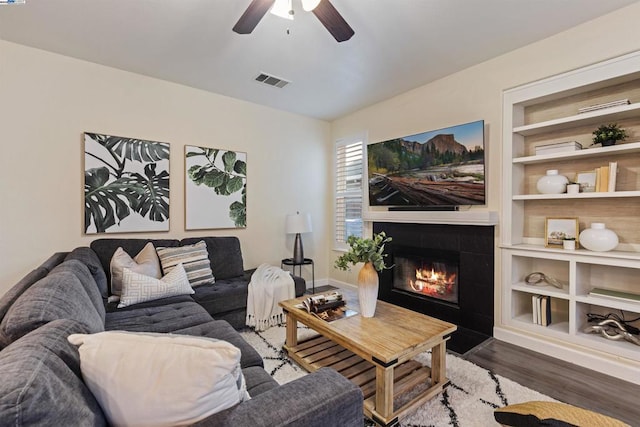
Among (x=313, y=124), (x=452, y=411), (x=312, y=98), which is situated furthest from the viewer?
(x=313, y=124)

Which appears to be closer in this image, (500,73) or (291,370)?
(291,370)

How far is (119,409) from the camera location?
807 millimetres

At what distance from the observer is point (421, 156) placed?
332cm

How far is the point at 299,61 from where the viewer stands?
2881 millimetres

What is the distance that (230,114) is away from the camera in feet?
12.5

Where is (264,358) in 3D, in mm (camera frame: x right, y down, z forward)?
(-442, 1155, 2354)

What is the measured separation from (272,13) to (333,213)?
306 cm

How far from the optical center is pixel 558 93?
247cm

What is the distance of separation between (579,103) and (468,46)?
3.45 feet

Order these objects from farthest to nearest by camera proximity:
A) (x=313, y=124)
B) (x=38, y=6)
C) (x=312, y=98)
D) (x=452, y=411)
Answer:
(x=313, y=124) → (x=312, y=98) → (x=38, y=6) → (x=452, y=411)

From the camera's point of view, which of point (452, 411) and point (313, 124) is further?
point (313, 124)

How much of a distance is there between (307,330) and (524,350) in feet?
6.25

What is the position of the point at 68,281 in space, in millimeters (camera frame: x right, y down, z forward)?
(-1233, 333, 1449)

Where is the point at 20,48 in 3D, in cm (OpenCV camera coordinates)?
(-264, -146, 261)

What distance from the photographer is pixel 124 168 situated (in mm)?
3090

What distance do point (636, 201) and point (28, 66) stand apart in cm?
518

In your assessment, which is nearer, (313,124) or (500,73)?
(500,73)

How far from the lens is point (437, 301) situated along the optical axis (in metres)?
3.26

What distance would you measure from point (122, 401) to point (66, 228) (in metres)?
2.79

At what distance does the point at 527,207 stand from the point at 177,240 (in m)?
3.60

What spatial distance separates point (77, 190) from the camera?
2.88 meters

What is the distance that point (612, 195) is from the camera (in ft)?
7.14
